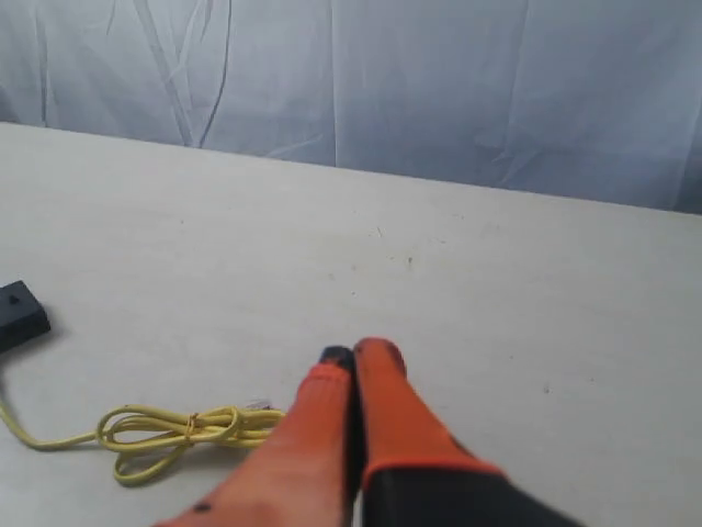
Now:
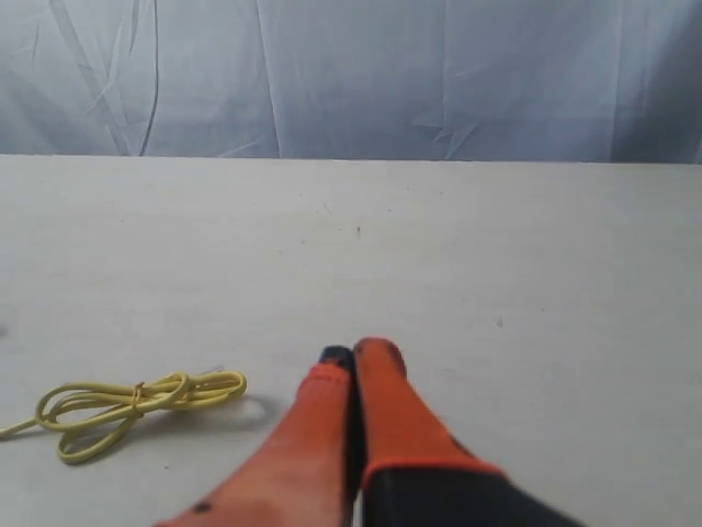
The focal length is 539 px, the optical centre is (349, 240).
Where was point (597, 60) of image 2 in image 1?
[678, 103]
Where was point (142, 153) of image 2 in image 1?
[203, 140]
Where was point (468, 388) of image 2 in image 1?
[507, 459]
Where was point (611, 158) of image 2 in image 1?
[676, 205]
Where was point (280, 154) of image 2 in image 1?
[336, 158]
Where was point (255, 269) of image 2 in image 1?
[305, 293]
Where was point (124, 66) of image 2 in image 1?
[194, 53]
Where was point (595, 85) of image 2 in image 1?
[671, 127]
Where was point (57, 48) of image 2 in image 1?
[131, 28]
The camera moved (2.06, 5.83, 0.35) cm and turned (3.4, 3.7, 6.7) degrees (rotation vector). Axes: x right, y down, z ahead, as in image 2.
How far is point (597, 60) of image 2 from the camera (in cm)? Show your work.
Match in image 1: (678, 103)
Lens distortion: small
Without the rotation = (678, 103) rotated by (-3.4, -3.7, -6.7) degrees = (612, 107)
Shift in y = 107 - 60 = 47 px
Pixels from centre = 107 - 240 = -133 px
Depth = (focal length * move down - pixels from centre * move ahead) / shift = (539 * 5.83 - (-133) * 0.35) / 47 = (3142.37 - (-46.55)) / 47 = 3188.92 / 47 = 67.8 cm
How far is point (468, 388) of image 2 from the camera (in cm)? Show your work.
Match in image 1: (507, 459)
Lens distortion: small
Without the rotation = (507, 459) rotated by (-3.4, -3.7, -6.7) degrees = (500, 474)
Shift in y = 474 - 388 = 86 px
Pixels from centre = 474 - 240 = 234 px
Depth = (focal length * move down - pixels from centre * move ahead) / shift = (539 * 5.83 - 234 * 0.35) / 86 = (3142.37 - 81.9) / 86 = 3060.47 / 86 = 35.6 cm
